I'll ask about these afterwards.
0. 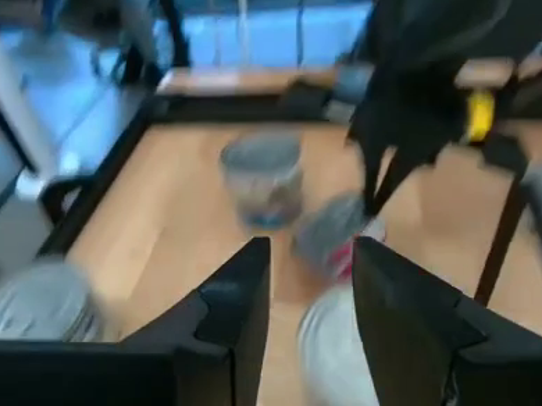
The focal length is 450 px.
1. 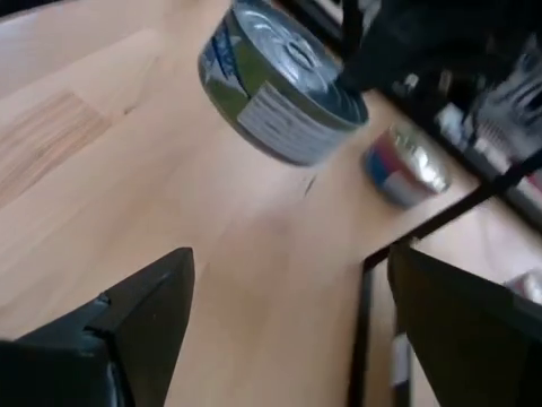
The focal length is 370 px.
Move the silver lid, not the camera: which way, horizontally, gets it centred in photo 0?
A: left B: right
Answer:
B: right
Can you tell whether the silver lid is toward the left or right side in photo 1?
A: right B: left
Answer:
A: right
